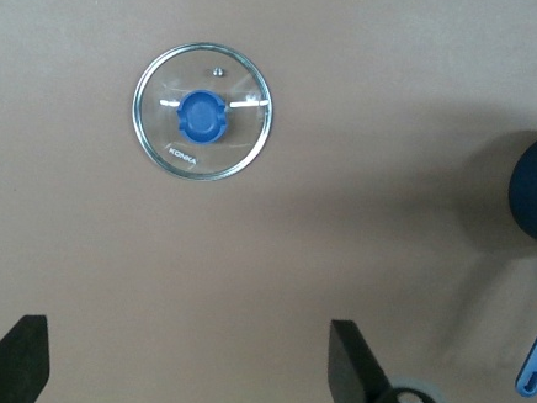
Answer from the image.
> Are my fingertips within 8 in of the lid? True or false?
False.
